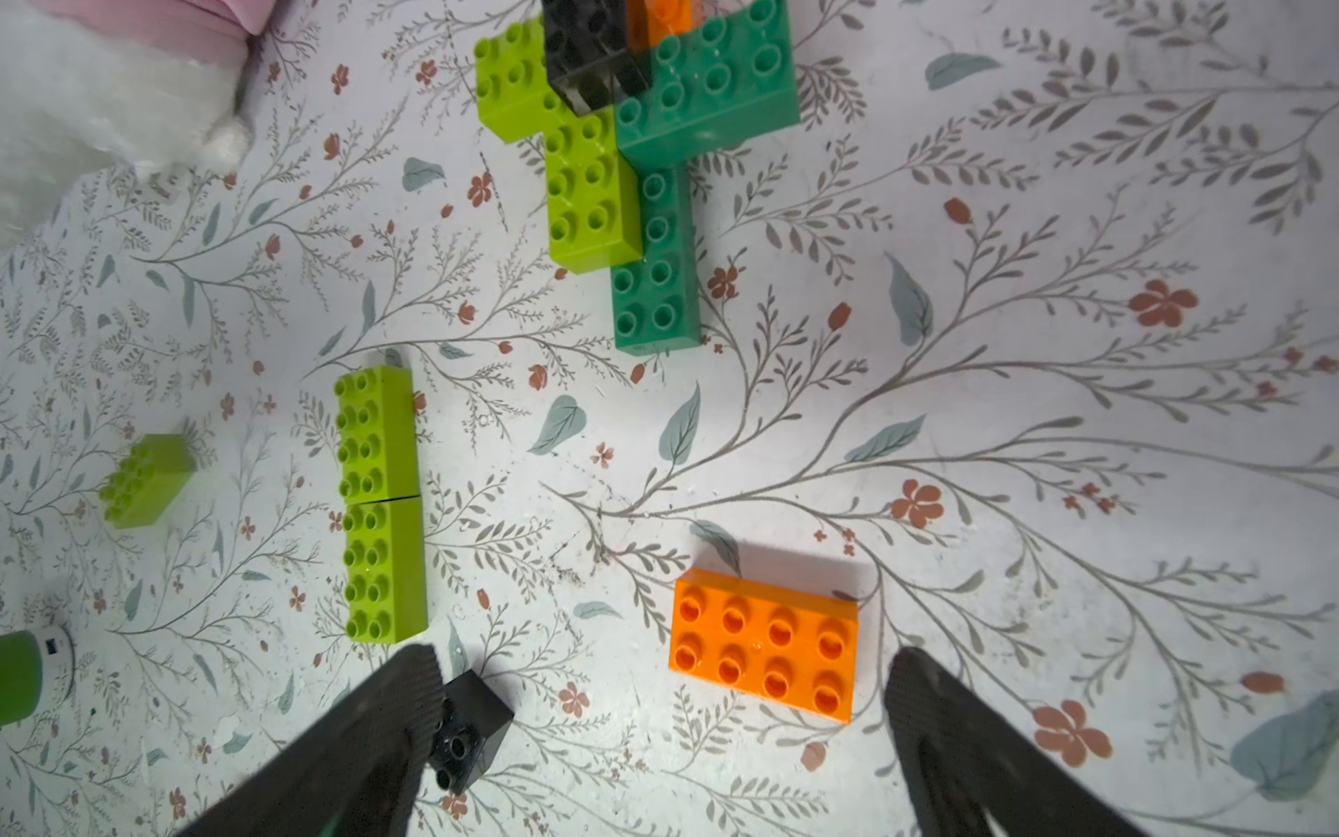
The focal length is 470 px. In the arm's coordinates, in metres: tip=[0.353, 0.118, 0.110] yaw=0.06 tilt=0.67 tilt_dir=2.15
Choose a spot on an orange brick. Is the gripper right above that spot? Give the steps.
Orange brick: at (765, 646)
Spot straight below the gripper: (752, 581)
Error right in the picture ≈ 0.006 m
Error up in the picture ≈ -0.018 m
Picture right, in the arm's axes = (cos(yaw), sin(yaw)) = (cos(0.06), sin(0.06)) = (0.998, 0.060)
Picture up, in the arm's axes = (-sin(yaw), cos(yaw)) = (-0.060, 0.998)
Move = error right * picture right + error up * picture up = 0.006 * (0.998, 0.060) + (-0.018) * (-0.060, 0.998) = (0.007, -0.018) m
New position = tip + move = (0.353, 0.118) + (0.007, -0.018) = (0.360, 0.100) m
Distance to move = sqrt(0.007^2 + (-0.018)^2) = 0.019 m
Lined up (within 0.02 m)? 0.019 < 0.02, so yes
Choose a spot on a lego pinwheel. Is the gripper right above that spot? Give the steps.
Lego pinwheel: at (622, 144)
Spot straight below the gripper: (752, 581)
Error right in the picture ≈ -0.039 m
Error up in the picture ≈ 0.149 m
Picture right, in the arm's axes = (cos(yaw), sin(yaw)) = (cos(0.06), sin(0.06)) = (0.998, 0.060)
Picture up, in the arm's axes = (-sin(yaw), cos(yaw)) = (-0.060, 0.998)
Move = error right * picture right + error up * picture up = -0.039 * (0.998, 0.060) + 0.149 * (-0.060, 0.998) = (-0.048, 0.146) m
New position = tip + move = (0.353, 0.118) + (-0.048, 0.146) = (0.305, 0.264) m
Distance to move = sqrt((-0.048)^2 + 0.146^2) = 0.154 m
Lined up (within 0.02 m)? 0.154 >= 0.02, so no
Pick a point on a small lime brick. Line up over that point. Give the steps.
Small lime brick: at (144, 479)
Spot straight below the gripper: (752, 581)
Error right in the picture ≈ -0.405 m
Error up in the picture ≈ 0.027 m
Picture right, in the arm's axes = (cos(yaw), sin(yaw)) = (cos(0.06), sin(0.06)) = (0.998, 0.060)
Picture up, in the arm's axes = (-sin(yaw), cos(yaw)) = (-0.060, 0.998)
Move = error right * picture right + error up * picture up = -0.405 * (0.998, 0.060) + 0.027 * (-0.060, 0.998) = (-0.406, 0.003) m
New position = tip + move = (0.353, 0.118) + (-0.406, 0.003) = (-0.053, 0.121) m
Distance to move = sqrt((-0.406)^2 + 0.003^2) = 0.406 m
Already lined up (within 0.02 m)? 0.406 >= 0.02, so no
